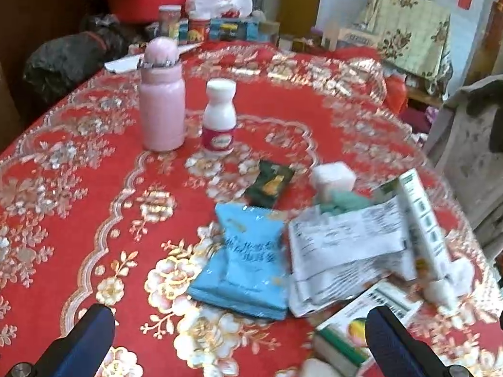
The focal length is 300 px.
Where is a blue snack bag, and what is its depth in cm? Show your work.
Position in the image: (244, 260)
Opposite edges: (227, 256), (284, 253)
Size in the image = √((284 − 227)² + (256 − 253)²) = 57 px
Real size ≈ 5.6 cm
Depth = focal length × real size / size in the image = 300 × 5.6 / 57 = 29.5 cm
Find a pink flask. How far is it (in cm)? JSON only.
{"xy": [161, 103], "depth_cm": 37.8}
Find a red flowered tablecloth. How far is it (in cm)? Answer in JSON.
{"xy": [59, 220], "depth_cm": 32.0}
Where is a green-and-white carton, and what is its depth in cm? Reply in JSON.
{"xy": [422, 215], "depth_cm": 26.6}
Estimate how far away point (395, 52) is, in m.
2.202
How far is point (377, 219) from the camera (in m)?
0.267
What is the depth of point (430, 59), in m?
2.129
